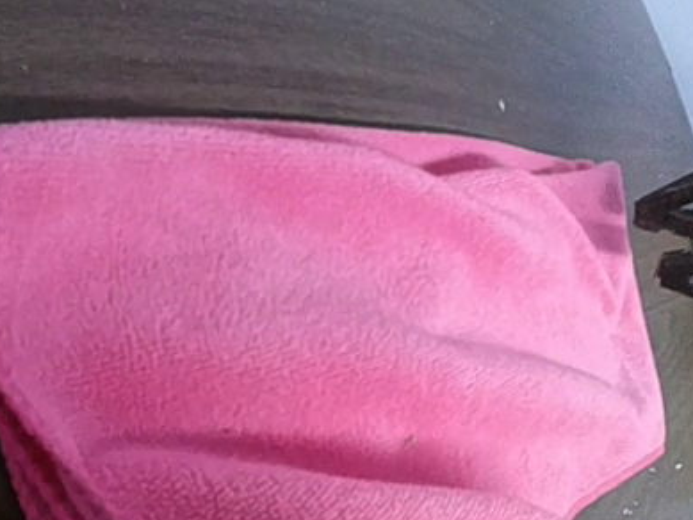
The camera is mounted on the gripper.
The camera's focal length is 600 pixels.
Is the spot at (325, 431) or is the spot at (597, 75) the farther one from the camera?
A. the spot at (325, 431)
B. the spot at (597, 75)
B. the spot at (597, 75)
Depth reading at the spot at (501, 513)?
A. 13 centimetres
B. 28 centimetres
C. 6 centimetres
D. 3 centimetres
A. 13 centimetres
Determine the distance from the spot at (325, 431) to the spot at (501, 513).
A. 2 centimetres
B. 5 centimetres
B. 5 centimetres
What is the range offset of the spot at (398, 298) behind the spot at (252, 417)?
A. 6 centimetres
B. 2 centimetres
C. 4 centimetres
C. 4 centimetres
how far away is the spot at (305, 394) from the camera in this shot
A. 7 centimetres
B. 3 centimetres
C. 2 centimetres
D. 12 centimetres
D. 12 centimetres
